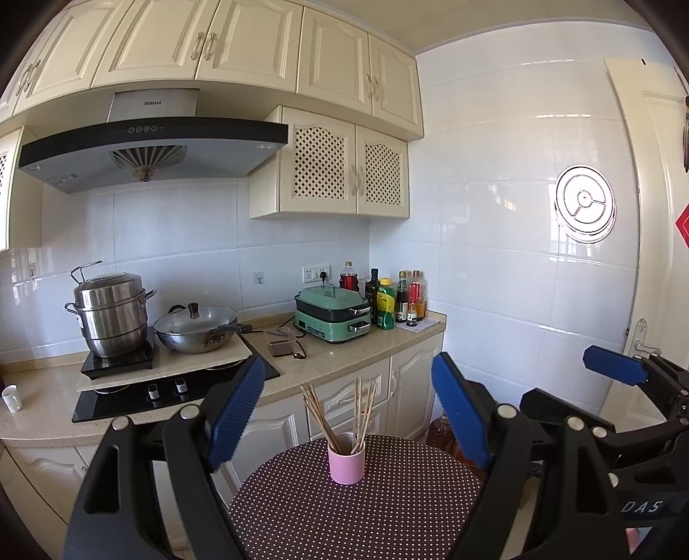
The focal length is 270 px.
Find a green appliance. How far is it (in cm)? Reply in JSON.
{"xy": [333, 313], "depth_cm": 103.1}
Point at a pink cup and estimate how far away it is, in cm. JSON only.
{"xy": [345, 467], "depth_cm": 47.0}
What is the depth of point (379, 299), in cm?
122.3
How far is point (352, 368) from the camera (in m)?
0.912
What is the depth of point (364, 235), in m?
1.607
